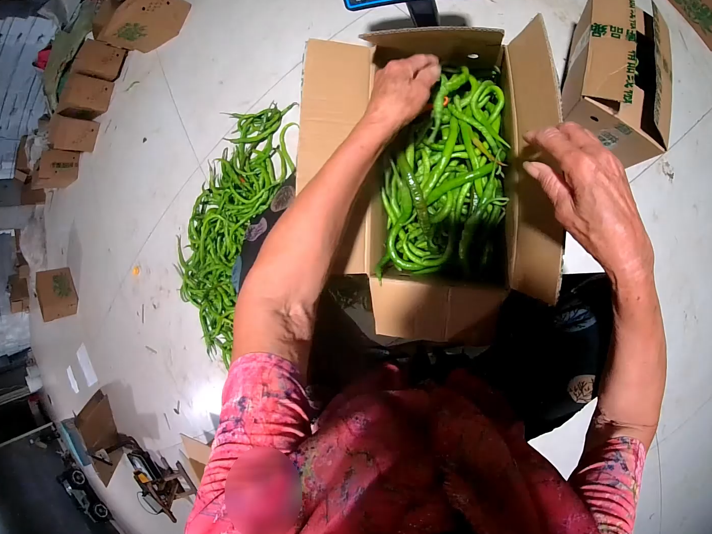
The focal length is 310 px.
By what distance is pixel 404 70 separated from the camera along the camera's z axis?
0.30 metres

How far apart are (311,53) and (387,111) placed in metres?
0.20

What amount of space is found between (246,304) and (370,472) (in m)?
0.20

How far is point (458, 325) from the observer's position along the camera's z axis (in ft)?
1.35

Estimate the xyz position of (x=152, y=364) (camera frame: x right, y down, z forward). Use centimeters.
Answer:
(-94.9, 44.5, 117.0)

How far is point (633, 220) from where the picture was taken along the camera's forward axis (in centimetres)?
15.9

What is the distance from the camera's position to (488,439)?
272 mm

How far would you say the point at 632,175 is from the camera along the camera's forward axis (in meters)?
0.52

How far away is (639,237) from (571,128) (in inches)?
4.22

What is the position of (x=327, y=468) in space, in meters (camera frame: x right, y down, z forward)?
(-0.026, 0.176, 0.230)

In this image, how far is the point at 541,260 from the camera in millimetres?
294

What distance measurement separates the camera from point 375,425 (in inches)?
12.16

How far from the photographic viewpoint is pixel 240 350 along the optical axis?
10.45 inches

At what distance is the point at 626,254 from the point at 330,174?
10.67 inches

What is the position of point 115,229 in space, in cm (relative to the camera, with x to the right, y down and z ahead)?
(-119.0, -19.0, 119.3)

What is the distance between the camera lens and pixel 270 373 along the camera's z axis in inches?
9.47

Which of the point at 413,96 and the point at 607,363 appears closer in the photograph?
the point at 607,363

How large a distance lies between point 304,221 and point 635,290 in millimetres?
296

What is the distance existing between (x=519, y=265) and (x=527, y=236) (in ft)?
0.12
